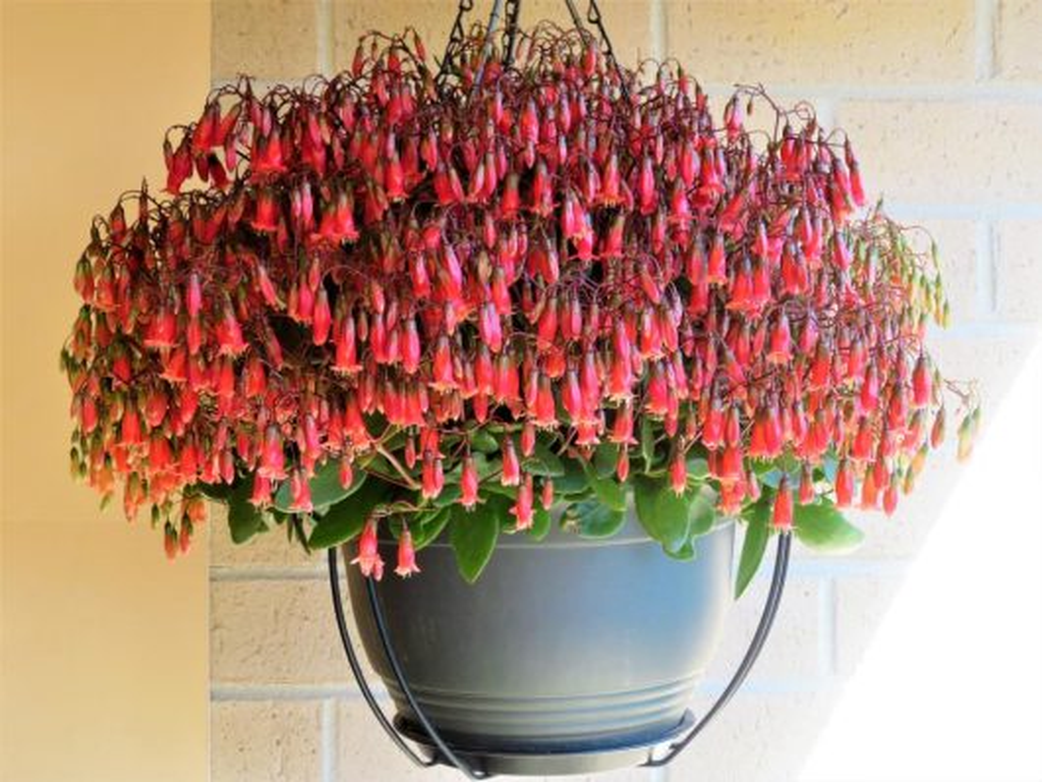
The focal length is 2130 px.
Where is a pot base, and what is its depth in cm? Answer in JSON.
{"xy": [549, 759], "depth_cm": 138.3}
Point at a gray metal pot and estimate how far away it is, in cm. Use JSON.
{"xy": [555, 643], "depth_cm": 137.3}
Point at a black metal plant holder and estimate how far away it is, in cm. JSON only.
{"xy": [455, 753], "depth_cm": 139.7}
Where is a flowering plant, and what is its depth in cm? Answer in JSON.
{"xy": [504, 315], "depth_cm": 125.2}
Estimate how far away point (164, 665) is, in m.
1.811
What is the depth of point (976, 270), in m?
1.810
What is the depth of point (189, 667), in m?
1.810
